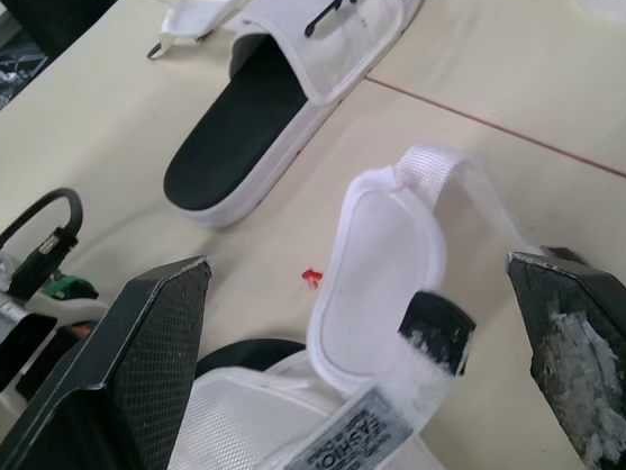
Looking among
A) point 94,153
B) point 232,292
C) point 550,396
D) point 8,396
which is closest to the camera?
point 550,396

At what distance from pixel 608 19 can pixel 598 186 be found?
12.4 cm

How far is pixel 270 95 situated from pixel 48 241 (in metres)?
0.18

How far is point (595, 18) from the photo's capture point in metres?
0.26

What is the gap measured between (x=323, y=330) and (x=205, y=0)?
1.026 feet

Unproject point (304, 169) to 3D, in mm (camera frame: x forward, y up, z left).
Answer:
(300, 44, 6)

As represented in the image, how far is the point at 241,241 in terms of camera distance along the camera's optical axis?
29.3cm

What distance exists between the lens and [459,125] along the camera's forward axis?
10.31 inches

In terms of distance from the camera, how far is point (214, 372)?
0.20 m

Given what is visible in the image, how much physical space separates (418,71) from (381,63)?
3.3 cm

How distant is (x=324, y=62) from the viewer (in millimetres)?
291

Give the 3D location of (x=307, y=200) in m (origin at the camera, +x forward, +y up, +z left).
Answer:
(0.285, 0.022, 0.003)

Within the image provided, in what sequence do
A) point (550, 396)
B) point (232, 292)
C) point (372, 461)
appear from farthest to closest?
point (232, 292)
point (372, 461)
point (550, 396)

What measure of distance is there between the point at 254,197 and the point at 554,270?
234 millimetres

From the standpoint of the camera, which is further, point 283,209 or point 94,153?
point 94,153

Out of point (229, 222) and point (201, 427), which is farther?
point (229, 222)

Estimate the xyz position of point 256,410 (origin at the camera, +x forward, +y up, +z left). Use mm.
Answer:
(175, -71, 22)

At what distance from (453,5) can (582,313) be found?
1.050ft

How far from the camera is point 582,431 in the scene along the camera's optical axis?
7.2 centimetres

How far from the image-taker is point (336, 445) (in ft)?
0.41

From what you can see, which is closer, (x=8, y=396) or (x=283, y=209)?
(x=8, y=396)

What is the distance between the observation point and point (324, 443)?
0.13 metres

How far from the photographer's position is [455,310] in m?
0.12
